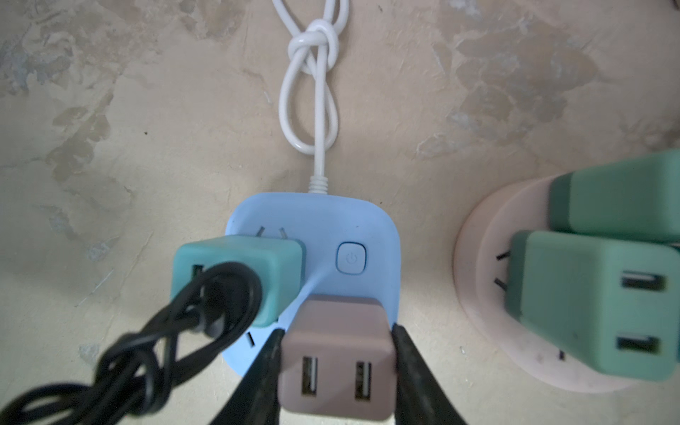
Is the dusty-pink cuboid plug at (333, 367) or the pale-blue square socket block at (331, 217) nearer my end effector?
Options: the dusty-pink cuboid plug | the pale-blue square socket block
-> the dusty-pink cuboid plug
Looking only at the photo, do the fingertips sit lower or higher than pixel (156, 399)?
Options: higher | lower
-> higher
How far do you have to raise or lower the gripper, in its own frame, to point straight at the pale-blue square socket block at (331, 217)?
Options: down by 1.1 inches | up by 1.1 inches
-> up by 1.1 inches
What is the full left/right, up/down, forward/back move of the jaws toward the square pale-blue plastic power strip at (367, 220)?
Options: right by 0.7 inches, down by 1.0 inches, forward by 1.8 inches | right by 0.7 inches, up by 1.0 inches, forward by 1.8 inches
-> right by 0.7 inches, up by 1.0 inches, forward by 1.8 inches
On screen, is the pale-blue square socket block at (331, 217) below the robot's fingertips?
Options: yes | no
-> no
